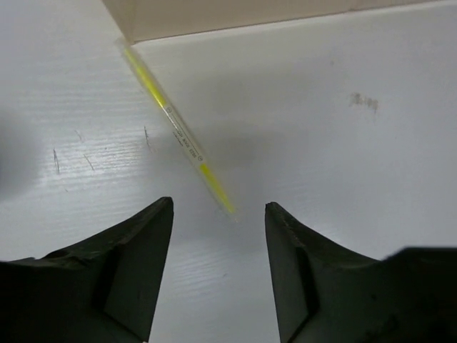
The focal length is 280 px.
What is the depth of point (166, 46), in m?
0.20
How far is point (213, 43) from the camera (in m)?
0.20
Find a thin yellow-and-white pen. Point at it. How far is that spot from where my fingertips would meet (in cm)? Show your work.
Where the fingertips would meet: at (217, 205), depth ≈ 14.9 cm
Thin yellow-and-white pen: at (189, 146), depth ≈ 20.9 cm
Ahead = object depth - fingertip depth = 20.9 - 14.9 = 6.0 cm
Right of the fingertips ≈ -2.3 cm
Down from the fingertips ≈ -3.7 cm
Total distance = √(ahead² + right² + down²) = √(6.0² + (-2.3)² + (-3.7)²) = 7.4 cm
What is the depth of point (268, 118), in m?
0.22
